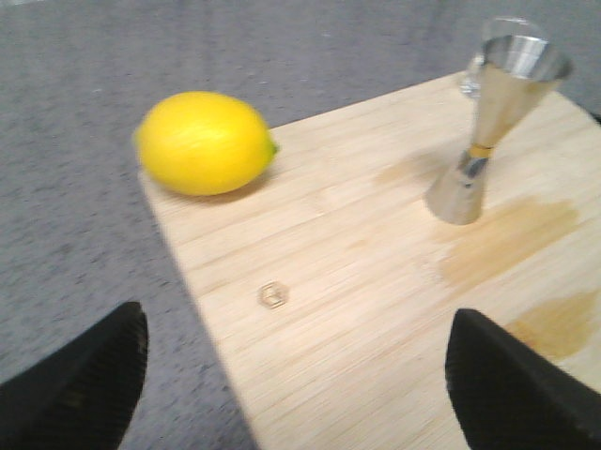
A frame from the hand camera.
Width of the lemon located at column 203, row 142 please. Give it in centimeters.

Approximately 8cm.

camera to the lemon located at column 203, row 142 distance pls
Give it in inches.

The depth is 11in.

